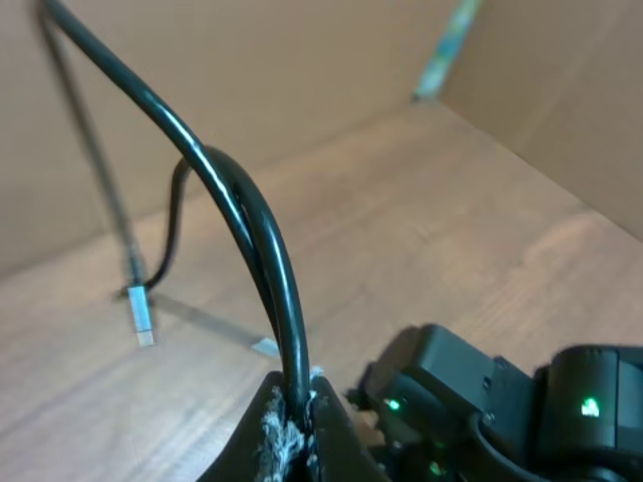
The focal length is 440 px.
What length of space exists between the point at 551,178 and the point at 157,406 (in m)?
0.779

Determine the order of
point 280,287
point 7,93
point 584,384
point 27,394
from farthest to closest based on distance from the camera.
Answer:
point 27,394
point 7,93
point 584,384
point 280,287

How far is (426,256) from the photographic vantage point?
25.27 inches

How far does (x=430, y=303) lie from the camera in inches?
23.21

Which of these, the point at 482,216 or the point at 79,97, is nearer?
the point at 79,97

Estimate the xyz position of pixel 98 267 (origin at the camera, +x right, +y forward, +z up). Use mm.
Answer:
(-266, 506, -31)

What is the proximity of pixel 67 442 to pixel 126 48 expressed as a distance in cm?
37.1

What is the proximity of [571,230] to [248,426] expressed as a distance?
2.701 ft

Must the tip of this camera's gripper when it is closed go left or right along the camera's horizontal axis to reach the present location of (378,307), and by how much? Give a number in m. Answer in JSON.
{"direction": "right", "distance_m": 0.078}

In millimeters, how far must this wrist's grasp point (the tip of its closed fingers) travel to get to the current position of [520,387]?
220

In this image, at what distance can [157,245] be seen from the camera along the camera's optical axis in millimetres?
547

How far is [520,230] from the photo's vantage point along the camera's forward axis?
730 mm

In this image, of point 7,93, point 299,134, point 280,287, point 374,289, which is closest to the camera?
point 280,287

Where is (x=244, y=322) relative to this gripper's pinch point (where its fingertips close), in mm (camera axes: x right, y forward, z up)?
(-86, 411, -61)

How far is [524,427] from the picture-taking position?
0.250 metres

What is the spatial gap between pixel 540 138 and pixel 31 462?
0.887 meters

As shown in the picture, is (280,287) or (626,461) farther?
(626,461)

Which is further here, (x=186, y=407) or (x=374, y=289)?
(x=374, y=289)

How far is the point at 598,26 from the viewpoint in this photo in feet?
2.229

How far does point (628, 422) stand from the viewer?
21.7 cm

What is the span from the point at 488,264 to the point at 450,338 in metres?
0.429

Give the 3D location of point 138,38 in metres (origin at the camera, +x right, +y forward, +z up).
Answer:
(-0.174, 0.405, 0.193)

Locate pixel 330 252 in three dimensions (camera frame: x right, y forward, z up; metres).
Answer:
(0.011, 0.605, -0.016)

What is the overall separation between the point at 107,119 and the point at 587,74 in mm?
724

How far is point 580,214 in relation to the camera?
797 mm

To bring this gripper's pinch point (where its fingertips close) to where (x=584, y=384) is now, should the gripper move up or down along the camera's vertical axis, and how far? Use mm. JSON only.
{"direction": "down", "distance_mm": 44}

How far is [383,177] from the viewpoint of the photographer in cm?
73.4
